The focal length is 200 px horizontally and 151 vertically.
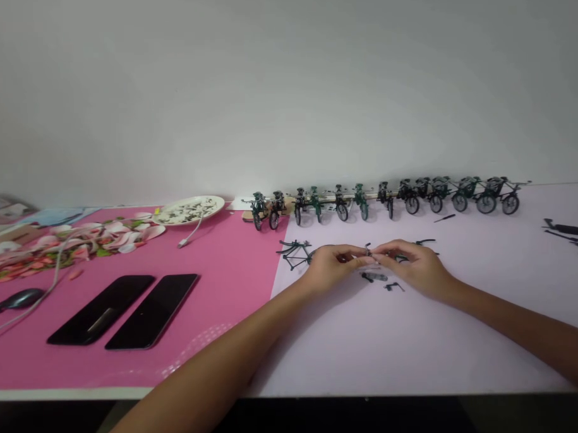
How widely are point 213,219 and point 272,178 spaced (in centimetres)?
44.2

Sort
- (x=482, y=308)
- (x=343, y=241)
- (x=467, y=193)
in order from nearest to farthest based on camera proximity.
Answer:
(x=482, y=308), (x=343, y=241), (x=467, y=193)

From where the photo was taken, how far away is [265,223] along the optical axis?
1.978 feet

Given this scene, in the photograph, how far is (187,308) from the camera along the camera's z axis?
391mm

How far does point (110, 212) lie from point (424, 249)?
106.5 centimetres

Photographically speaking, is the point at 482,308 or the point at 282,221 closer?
the point at 482,308

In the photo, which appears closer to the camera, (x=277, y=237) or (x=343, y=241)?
(x=343, y=241)

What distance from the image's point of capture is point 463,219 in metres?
0.461

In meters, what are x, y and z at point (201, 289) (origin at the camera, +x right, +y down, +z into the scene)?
(-0.168, 0.193, 0.424)

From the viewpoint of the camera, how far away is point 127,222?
2.451ft

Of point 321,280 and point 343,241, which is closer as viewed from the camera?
point 321,280

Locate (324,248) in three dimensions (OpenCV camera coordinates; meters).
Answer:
(0.061, 0.074, 0.336)

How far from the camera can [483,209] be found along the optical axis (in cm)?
46.5

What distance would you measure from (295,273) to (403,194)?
0.449m

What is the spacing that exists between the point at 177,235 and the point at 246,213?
0.205 meters

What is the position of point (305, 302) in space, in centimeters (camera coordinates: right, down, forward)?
(2.5, 16.8, 28.8)

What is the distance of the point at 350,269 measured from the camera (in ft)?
1.041

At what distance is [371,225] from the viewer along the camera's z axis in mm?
506

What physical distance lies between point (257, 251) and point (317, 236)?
0.502 ft

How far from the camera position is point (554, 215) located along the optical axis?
1.361 feet

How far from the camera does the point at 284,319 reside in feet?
0.917

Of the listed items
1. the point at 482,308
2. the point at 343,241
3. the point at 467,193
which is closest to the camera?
the point at 482,308

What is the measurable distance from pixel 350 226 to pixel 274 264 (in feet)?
0.761
